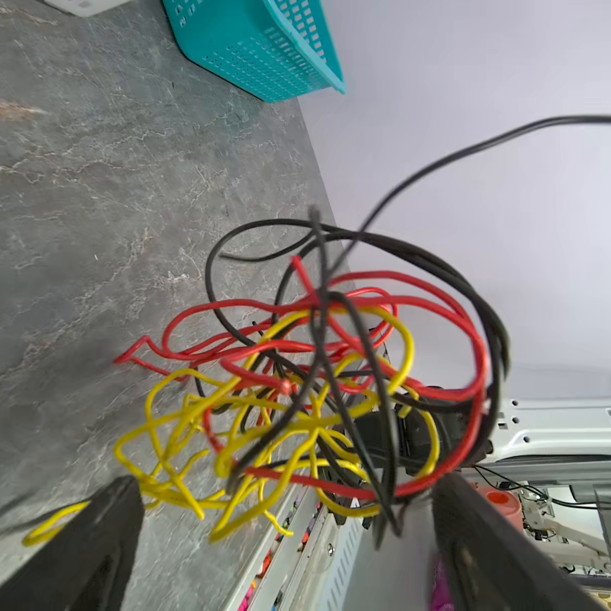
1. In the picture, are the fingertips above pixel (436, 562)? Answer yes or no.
Yes
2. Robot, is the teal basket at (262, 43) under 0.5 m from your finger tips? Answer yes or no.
Yes
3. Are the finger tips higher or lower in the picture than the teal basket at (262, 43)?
Lower
